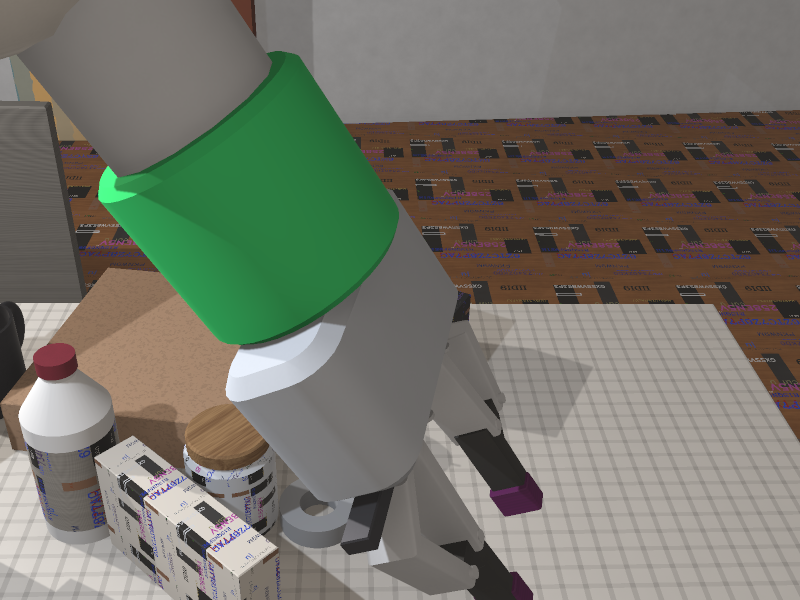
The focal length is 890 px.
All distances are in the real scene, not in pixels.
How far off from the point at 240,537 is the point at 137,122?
439 millimetres

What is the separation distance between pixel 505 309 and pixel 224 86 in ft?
2.722

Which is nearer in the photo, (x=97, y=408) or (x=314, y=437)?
(x=314, y=437)

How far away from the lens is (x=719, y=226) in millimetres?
2639

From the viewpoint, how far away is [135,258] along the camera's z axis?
93.72 inches

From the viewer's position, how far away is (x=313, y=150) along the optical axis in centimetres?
24.6

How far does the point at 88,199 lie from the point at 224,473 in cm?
217.8

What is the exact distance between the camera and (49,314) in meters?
1.008

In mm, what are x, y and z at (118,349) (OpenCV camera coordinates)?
(-272, 48, 862)

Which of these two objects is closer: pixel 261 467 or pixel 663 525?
pixel 261 467

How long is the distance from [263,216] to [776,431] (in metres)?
0.767

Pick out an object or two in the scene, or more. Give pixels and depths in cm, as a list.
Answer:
- box [182, 530]: 62.0 cm

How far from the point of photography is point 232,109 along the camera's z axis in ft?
0.780

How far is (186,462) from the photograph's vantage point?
0.698 metres

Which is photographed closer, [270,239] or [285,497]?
[270,239]

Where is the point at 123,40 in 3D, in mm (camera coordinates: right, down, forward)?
(-69, -65, 222)

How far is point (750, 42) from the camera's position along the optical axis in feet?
10.883

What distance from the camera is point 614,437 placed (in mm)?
859
